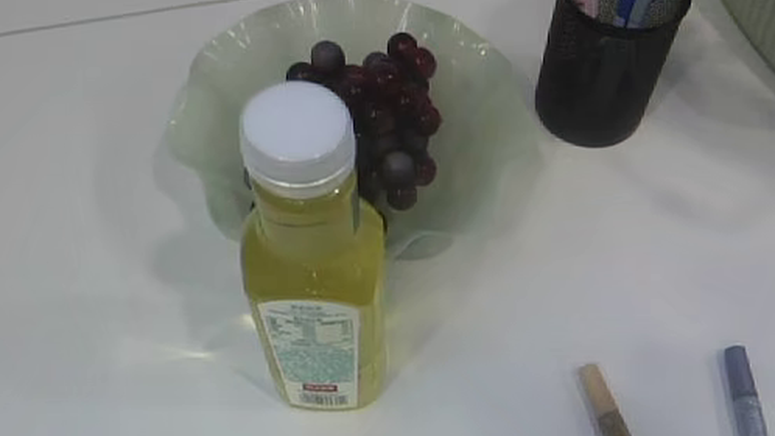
- From the point of view of a person staring straight into this camera, is the pen holder located at (x=601, y=70) toward their right or left?
A. left
B. right
- A. left
- Scanning this photo from top to bottom, which do you reach first, the grape located at (x=329, y=59) or the bottle located at (x=315, y=239)?
A. the bottle
B. the grape
- B. the grape
